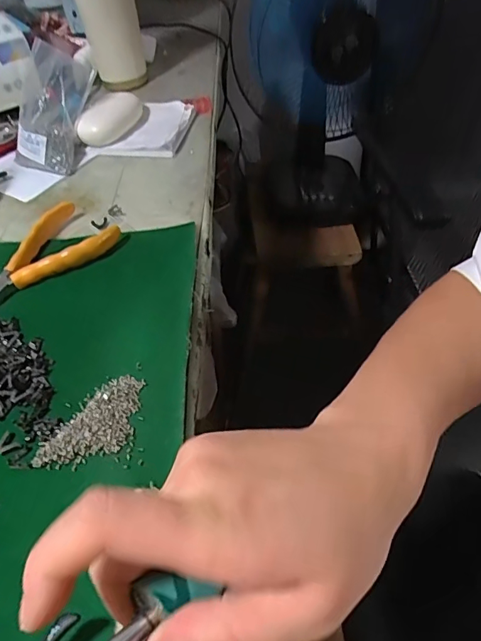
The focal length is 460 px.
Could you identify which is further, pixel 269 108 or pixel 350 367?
pixel 350 367

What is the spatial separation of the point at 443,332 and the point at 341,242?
665 mm

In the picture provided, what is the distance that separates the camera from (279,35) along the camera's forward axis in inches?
28.11

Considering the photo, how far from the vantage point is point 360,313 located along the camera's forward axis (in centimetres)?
111.8

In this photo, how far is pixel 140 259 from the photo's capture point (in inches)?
15.75

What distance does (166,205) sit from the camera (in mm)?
461

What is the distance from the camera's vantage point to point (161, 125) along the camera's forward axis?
0.548 meters

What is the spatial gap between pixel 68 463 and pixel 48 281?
0.173 m

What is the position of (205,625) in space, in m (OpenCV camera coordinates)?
(-0.011, 0.096, 0.146)

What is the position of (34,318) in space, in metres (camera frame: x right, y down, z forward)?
(-0.162, -0.002, 0.363)

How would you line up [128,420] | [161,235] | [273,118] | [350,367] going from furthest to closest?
1. [350,367]
2. [273,118]
3. [161,235]
4. [128,420]

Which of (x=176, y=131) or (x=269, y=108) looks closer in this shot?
(x=176, y=131)

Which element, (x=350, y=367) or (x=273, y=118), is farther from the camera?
(x=350, y=367)

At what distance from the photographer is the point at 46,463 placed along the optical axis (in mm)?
280

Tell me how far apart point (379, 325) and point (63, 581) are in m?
1.089

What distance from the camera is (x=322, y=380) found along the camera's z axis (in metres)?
1.260

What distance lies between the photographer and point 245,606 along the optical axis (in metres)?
0.146

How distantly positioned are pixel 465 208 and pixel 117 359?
1188mm

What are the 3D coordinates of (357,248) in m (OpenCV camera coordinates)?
(0.234, -0.144, 0.923)

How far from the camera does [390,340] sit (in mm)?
289

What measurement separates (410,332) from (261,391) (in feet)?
3.294

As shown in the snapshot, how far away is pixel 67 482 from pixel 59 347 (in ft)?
0.351

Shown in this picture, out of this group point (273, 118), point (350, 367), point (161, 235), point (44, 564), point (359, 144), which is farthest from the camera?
point (350, 367)
